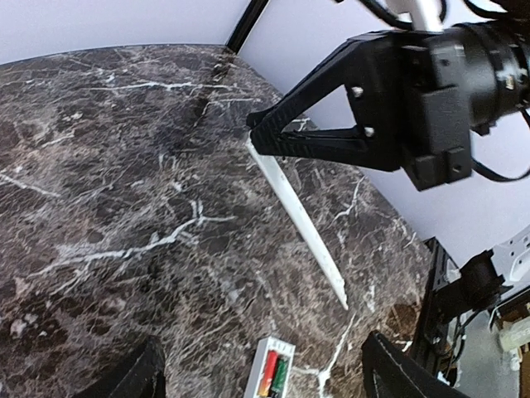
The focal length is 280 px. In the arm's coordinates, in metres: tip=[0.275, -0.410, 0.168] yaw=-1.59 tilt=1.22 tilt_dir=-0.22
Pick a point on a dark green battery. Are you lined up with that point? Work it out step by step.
Dark green battery: pixel (282, 366)
Where the gripper would land if it went straight down: (170, 381)
Error right in the image ~ 0.093 m
Error up in the image ~ 0.020 m
Image right, in the arm's axes = (cos(yaw), sin(yaw)) = (cos(-1.59), sin(-1.59)) = (-0.019, -1.000)
Image up, in the arm's axes = (-sin(yaw), cos(yaw)) = (1.000, -0.019)
Move = error right * image right + error up * image up = 0.093 * (-0.019, -1.000) + 0.020 * (1.000, -0.019) = (0.018, -0.093) m
Goal = tip + move = (0.275, -0.410) + (0.018, -0.093) = (0.293, -0.503) m
Distance to move = sqrt(0.018**2 + (-0.093)**2) = 0.095 m
Lined up (within 0.02 m)? 0.095 >= 0.02, so no
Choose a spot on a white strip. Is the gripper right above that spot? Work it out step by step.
White strip: pixel (267, 163)
Where the gripper would land if it went straight down: (170, 381)
Error right in the image ~ 0.002 m
Error up in the image ~ 0.102 m
Image right, in the arm's axes = (cos(yaw), sin(yaw)) = (cos(-1.59), sin(-1.59)) = (-0.019, -1.000)
Image up, in the arm's axes = (-sin(yaw), cos(yaw)) = (1.000, -0.019)
Move = error right * image right + error up * image up = 0.002 * (-0.019, -1.000) + 0.102 * (1.000, -0.019) = (0.102, -0.004) m
Goal = tip + move = (0.275, -0.410) + (0.102, -0.004) = (0.377, -0.414) m
Distance to move = sqrt(0.102**2 + (-0.004)**2) = 0.102 m
Lined up (within 0.02 m)? 0.102 >= 0.02, so no
